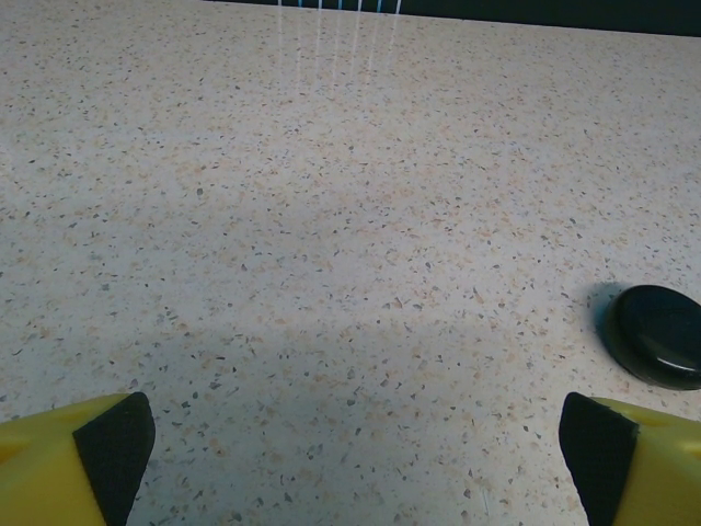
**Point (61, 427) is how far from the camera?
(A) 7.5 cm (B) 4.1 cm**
A

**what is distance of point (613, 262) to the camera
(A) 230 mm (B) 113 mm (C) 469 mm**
A

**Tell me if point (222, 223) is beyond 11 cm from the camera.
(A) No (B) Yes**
B

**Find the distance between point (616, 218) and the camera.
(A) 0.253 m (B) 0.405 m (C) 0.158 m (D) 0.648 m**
A

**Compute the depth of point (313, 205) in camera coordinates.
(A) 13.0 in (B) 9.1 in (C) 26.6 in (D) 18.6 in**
B

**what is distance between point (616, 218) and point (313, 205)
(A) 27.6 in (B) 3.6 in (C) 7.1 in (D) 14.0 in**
C

